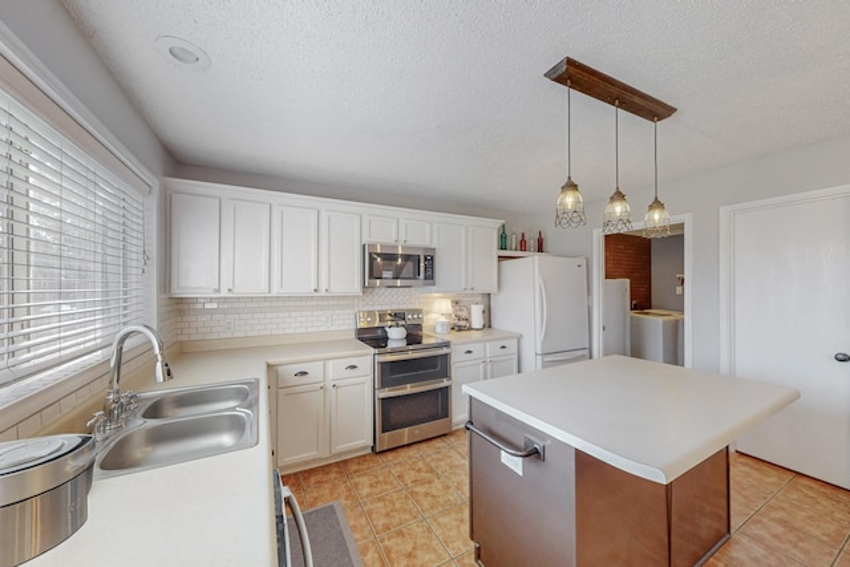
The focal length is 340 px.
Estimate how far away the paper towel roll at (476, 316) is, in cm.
390.4
